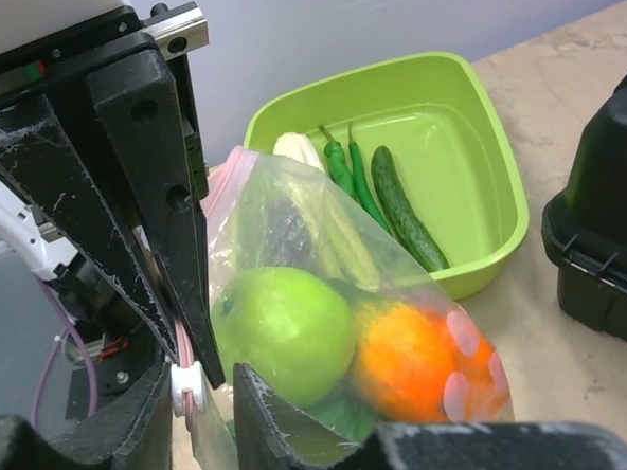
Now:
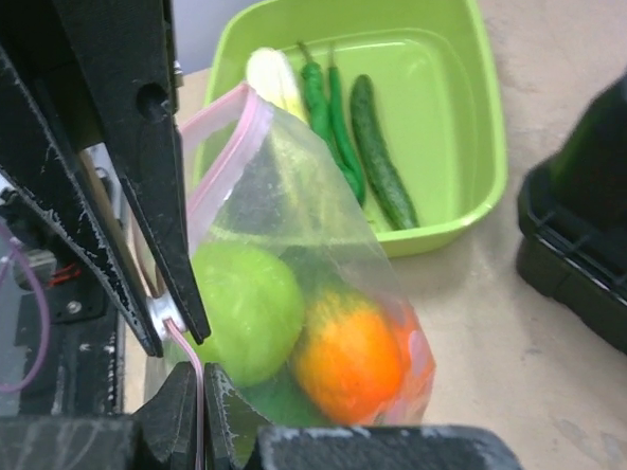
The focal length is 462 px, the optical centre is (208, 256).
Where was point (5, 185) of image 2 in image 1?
[61, 261]
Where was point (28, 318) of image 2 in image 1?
[78, 391]
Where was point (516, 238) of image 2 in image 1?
[554, 277]
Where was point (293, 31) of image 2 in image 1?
[314, 117]
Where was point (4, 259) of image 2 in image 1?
[57, 338]
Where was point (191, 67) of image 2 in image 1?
[217, 159]
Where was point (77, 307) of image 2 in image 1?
[125, 377]
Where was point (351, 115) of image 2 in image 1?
[373, 181]
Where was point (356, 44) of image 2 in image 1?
[373, 123]
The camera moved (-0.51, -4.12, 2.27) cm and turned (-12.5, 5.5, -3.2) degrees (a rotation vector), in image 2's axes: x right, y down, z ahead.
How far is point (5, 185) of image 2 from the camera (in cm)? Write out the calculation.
In image 1: (61, 261)
Lens distortion: small
With the camera's turn undone = (61, 261) rotated by (12.5, -5.5, 3.2) degrees = (9, 147)
Parallax in y = 147 - 185 = -38 px
Pixels from centre = 147 - 256 = -109 px
Depth = (focal length · move down - pixels from centre · move ahead) / parallax = (462 · (-4.12) - (-109) · 2.27) / (-38) = (-1903.44 - (-247.43)) / (-38) = -1656.01 / (-38) = 43.6 cm
